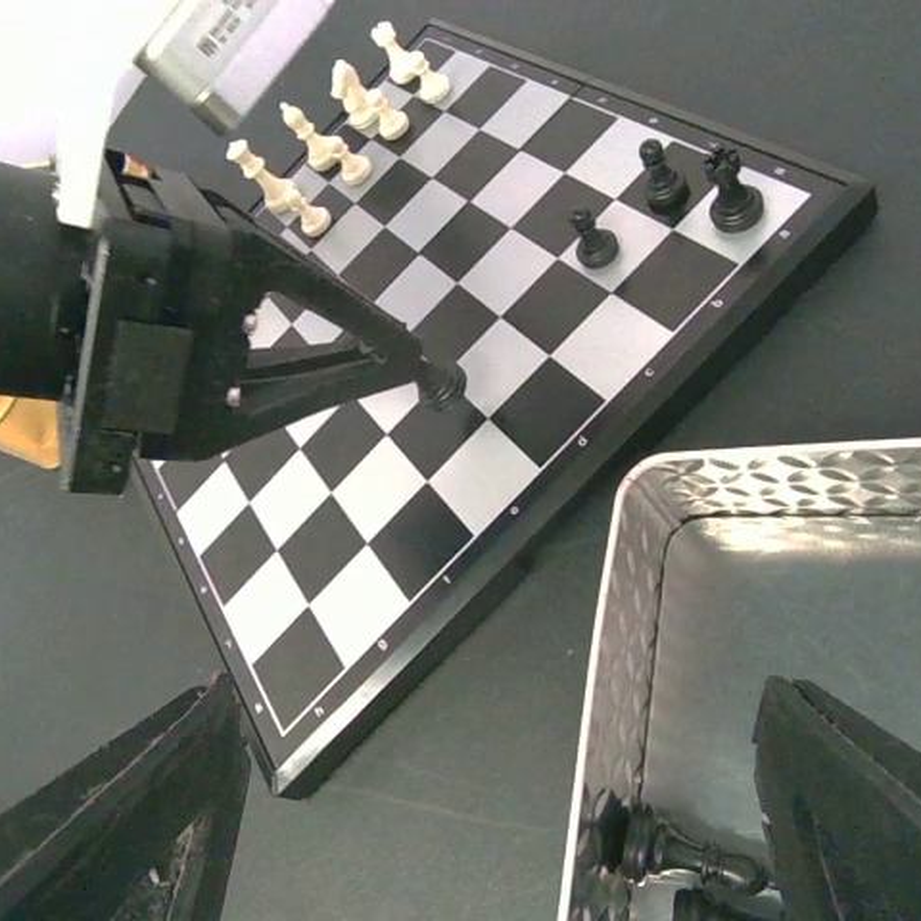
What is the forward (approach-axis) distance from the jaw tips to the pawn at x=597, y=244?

207 millimeters

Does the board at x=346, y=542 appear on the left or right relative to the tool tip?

left

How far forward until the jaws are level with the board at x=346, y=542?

166 millimeters

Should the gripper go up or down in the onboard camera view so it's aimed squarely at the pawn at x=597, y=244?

up

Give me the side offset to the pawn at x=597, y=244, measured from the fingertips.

37 millimeters to the right

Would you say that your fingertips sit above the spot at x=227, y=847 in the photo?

yes

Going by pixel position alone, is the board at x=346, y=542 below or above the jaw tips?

above

